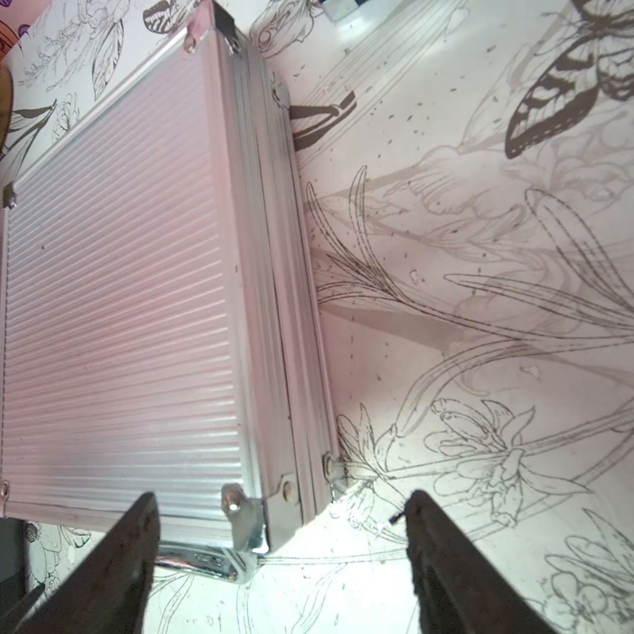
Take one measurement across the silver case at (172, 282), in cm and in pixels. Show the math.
True size ≈ 22.5 cm
Opposite edges: (161, 565), (183, 29)
Size in pixels = √((183 - 161)² + (565 - 29)²) = 536 px
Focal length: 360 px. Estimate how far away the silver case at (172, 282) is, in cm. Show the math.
Depth = focal length · true size / size in pixels = 360 · 22.5 / 536 = 15.1 cm
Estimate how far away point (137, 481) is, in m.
0.16
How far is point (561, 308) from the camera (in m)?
0.13
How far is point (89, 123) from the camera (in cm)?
20.8
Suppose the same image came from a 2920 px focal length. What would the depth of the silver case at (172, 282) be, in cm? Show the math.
Depth = focal length · true size / size in pixels = 2920 · 22.5 / 536 = 122.6 cm
